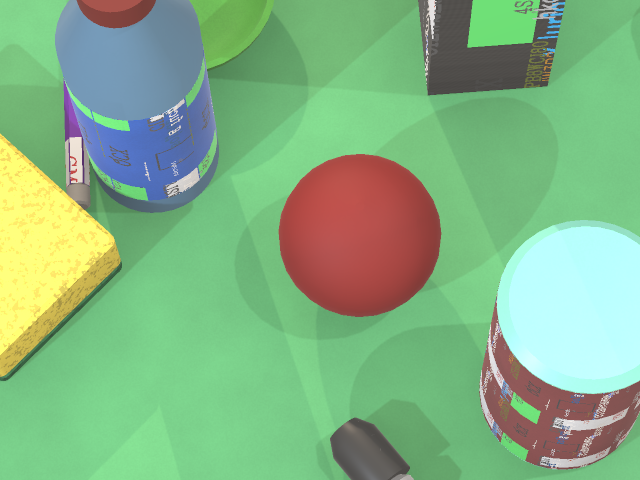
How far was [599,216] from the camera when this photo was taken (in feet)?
2.914

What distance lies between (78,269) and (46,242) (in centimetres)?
1.8

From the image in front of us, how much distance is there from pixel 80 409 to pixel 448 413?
6.01 inches

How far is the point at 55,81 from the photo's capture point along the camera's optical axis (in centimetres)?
91.4

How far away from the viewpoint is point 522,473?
2.789ft

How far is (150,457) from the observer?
0.855 m

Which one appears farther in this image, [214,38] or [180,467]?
[214,38]

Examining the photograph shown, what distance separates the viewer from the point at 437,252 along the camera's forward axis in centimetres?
84.3

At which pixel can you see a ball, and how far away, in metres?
(359,235), 0.818 metres

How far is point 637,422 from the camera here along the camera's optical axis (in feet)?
2.811

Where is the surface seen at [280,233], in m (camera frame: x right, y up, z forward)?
(-0.016, 0.003, 0.845)

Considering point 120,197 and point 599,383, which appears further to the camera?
point 120,197

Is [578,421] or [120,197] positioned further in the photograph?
[120,197]

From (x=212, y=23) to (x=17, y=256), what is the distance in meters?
0.145

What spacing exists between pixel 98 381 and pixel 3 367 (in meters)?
0.041

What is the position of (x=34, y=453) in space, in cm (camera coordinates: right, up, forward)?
(-11.8, -8.8, 85.6)

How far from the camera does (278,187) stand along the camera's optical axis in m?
0.895

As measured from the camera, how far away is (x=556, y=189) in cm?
89.3
